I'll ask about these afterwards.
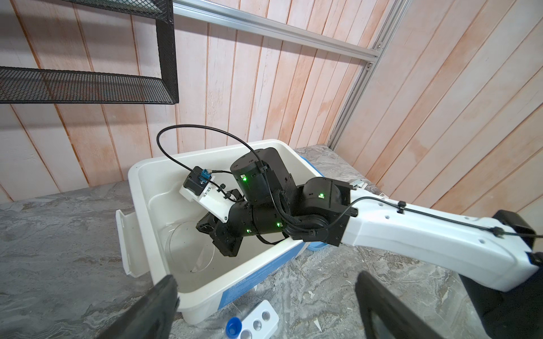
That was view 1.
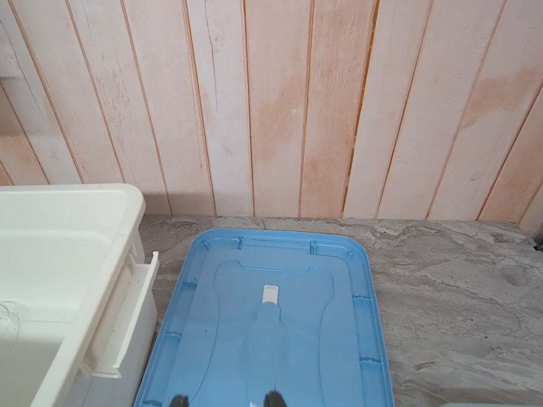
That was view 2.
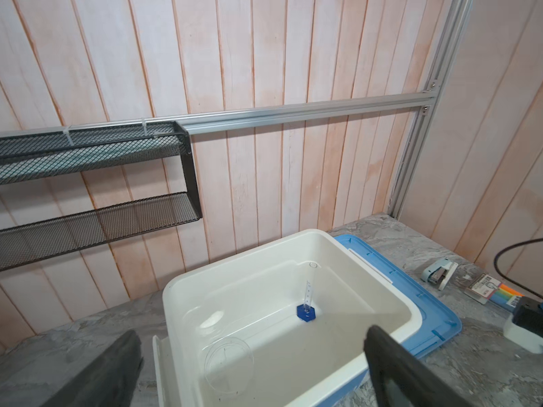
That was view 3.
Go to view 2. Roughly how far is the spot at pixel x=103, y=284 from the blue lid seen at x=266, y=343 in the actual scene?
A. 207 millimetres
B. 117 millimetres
A
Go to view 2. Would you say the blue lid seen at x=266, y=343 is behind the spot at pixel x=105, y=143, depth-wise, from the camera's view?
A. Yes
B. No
B
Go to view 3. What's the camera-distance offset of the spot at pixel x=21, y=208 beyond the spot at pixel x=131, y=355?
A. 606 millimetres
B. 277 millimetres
B
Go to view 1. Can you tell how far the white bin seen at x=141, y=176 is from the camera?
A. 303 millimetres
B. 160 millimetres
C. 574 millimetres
A
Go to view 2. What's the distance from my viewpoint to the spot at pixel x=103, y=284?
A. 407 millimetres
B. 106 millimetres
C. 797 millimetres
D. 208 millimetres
D
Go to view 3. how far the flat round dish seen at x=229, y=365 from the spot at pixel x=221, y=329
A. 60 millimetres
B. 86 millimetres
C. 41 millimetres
A
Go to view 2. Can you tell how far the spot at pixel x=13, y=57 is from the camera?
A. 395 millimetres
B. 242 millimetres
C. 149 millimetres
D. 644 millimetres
A
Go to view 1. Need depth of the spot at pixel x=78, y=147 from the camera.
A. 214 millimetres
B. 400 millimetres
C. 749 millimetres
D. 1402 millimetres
B
